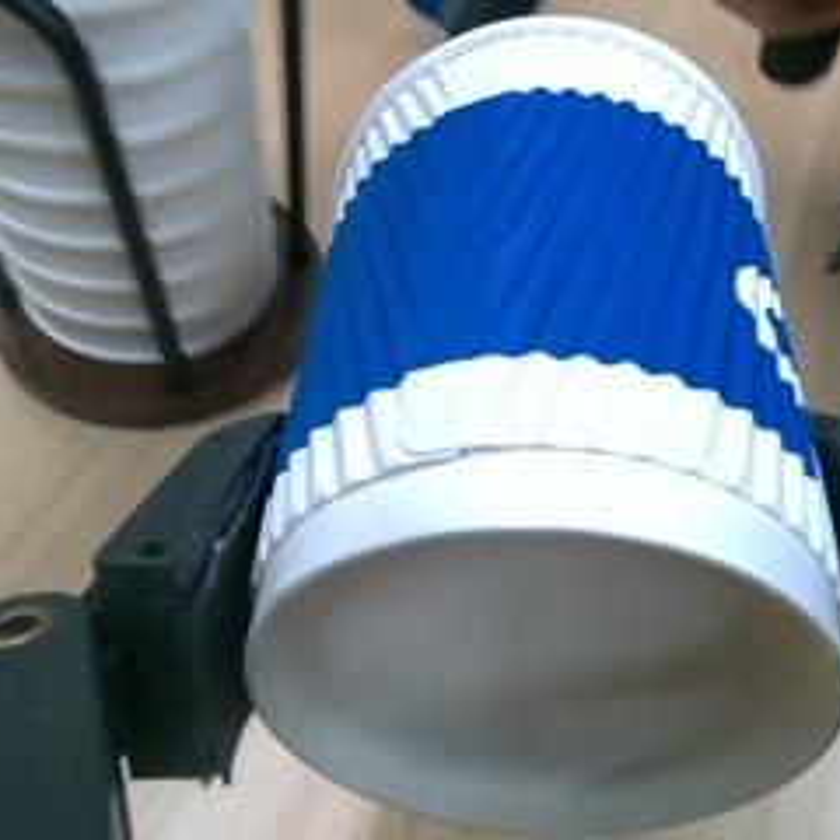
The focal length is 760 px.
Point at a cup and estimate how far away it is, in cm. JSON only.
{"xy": [558, 351], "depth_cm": 6.5}
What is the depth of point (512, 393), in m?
0.06
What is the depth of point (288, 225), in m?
0.26
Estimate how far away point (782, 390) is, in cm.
7.3
